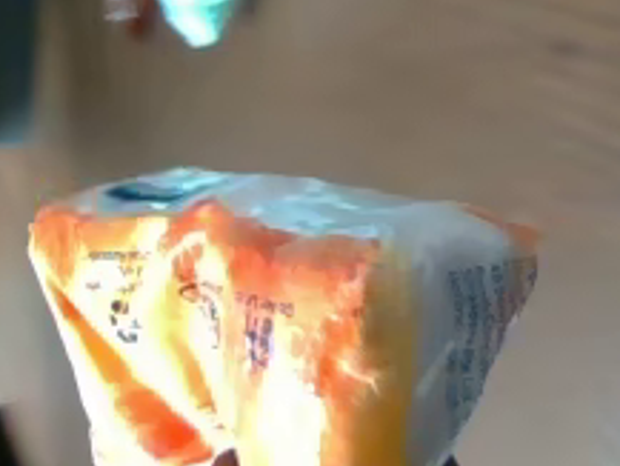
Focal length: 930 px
From where this photo was taken, how far away is the spot at <24, 347> in cm? Roughly is fine. 58 cm.
Seen from the camera, which is farther off, the spot at <278, 415> or the spot at <561, 398>? The spot at <561, 398>.
Need depth of the packet at <267, 361> from the camera. In cm, please. Roughly is fine. 8 cm.
Given the spot at <235, 453> and the spot at <78, 32>, return the one farther from the camera. The spot at <78, 32>.
Guess how far the spot at <250, 398> is from the lens. In cm, please. Roughly is fine. 8 cm.
Estimate how far from the lens the spot at <341, 353> is. In cm, please. Roughly is fine. 7 cm.
